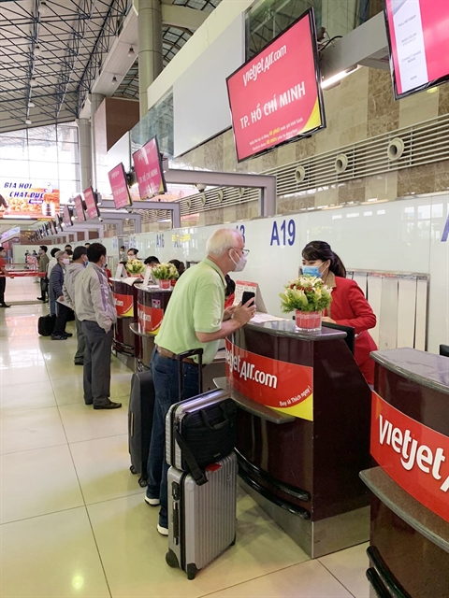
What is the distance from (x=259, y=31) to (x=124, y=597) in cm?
795

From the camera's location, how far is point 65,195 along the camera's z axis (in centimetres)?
2878

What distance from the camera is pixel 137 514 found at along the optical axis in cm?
285

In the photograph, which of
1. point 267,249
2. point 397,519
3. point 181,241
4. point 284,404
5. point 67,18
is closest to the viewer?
point 397,519

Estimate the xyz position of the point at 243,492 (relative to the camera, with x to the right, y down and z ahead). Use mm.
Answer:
(133, 1351, 3119)

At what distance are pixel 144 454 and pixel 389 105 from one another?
15.0 feet

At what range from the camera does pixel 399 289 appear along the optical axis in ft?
10.4

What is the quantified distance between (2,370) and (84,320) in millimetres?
2582

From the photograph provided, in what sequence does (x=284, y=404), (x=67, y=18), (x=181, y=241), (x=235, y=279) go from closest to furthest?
1. (x=284, y=404)
2. (x=235, y=279)
3. (x=181, y=241)
4. (x=67, y=18)

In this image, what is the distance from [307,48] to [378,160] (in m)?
2.59

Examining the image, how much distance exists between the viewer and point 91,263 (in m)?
4.66

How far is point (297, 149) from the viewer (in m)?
6.85

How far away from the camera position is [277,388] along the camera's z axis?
2445 mm

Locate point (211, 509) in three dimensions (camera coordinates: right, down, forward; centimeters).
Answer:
(-6, 108, 229)

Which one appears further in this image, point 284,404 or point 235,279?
point 235,279

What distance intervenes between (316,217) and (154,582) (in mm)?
2949

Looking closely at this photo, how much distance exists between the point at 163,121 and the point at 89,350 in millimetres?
9027

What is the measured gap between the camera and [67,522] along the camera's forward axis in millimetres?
2771

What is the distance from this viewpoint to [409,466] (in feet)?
5.01

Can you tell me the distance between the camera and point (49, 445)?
3.89 m

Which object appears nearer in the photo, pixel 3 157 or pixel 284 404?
pixel 284 404

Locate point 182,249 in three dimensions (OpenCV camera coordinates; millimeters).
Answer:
(-667, -787, 7180)

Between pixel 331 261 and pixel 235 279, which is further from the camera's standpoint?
pixel 235 279
